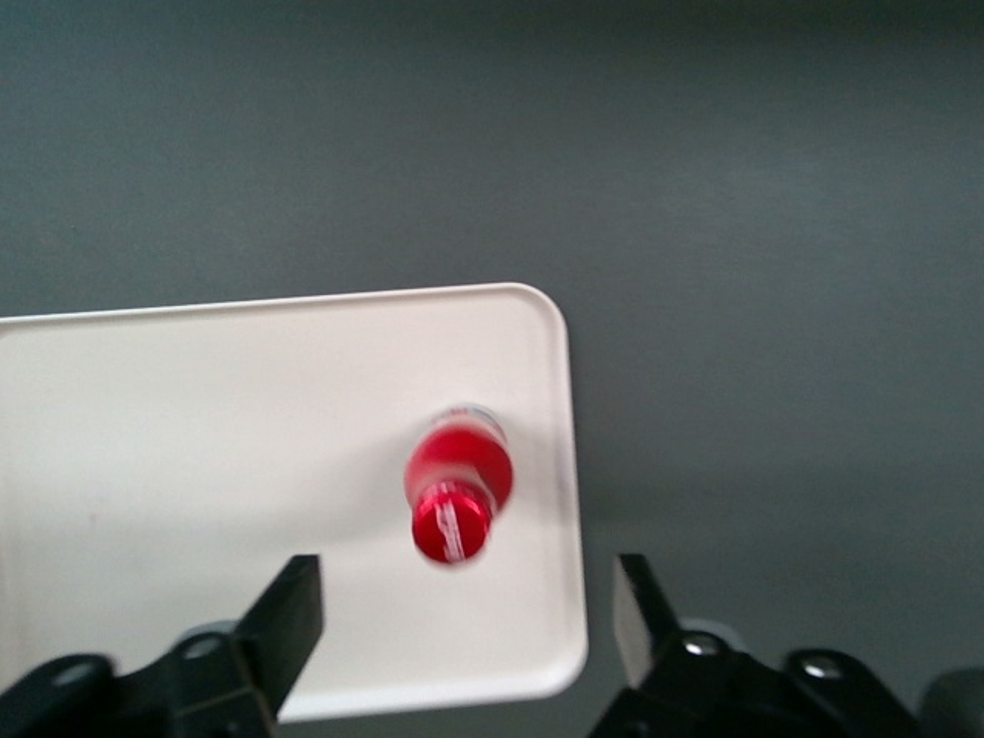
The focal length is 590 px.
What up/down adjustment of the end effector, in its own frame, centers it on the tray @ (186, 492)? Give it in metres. Move the gripper 0.050 m down.
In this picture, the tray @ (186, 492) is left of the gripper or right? Left, no doubt.
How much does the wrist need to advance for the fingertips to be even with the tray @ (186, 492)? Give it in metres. That'd be 0.206 m.
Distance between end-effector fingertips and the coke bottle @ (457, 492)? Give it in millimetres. Something like 76 mm.
